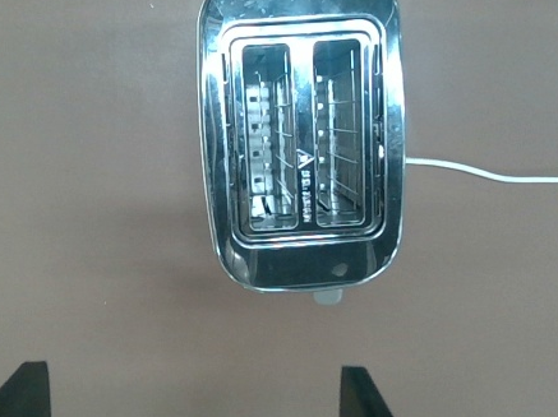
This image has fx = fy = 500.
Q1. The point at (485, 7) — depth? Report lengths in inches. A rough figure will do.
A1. about 22 in

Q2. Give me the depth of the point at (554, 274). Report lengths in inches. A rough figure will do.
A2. about 24 in

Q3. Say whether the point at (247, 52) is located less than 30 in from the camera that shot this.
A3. yes

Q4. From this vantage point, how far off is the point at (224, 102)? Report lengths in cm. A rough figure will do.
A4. about 36 cm

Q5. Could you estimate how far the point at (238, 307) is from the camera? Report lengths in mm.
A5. about 589 mm

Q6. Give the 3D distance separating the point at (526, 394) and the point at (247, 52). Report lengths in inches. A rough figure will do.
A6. about 22 in

